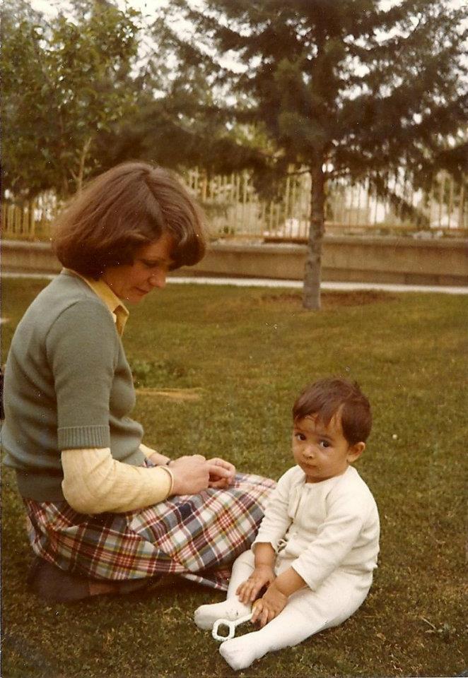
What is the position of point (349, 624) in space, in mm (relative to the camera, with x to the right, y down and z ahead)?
(295, 731, 2088)

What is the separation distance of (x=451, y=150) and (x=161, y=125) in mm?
2561

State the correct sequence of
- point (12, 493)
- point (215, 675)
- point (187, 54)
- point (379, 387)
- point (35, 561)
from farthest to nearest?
point (187, 54), point (379, 387), point (12, 493), point (35, 561), point (215, 675)

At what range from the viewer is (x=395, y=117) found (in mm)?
6402

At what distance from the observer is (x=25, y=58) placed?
513 centimetres

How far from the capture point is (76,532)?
80.1 inches

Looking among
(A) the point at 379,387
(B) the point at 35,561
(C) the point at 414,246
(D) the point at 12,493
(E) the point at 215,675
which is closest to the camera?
(E) the point at 215,675

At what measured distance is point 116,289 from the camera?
80.5 inches

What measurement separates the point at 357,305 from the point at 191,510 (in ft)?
18.2

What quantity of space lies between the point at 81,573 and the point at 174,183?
1037mm

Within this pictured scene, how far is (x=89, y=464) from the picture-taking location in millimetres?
1867

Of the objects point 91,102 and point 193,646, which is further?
point 91,102

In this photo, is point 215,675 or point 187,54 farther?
point 187,54

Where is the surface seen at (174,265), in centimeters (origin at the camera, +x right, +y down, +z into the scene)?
(-15, -19, 208)

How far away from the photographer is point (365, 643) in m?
2.00

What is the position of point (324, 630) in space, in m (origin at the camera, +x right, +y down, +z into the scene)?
(0.23, 0.73, 2.04)

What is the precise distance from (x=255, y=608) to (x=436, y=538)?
0.88 metres

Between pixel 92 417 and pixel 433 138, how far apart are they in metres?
5.47

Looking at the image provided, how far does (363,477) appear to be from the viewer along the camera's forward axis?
10.6ft

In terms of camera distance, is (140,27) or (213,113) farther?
(213,113)

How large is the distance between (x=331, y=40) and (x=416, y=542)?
14.6 ft

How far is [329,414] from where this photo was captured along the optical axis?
2035 mm

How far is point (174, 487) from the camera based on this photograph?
2.13 metres
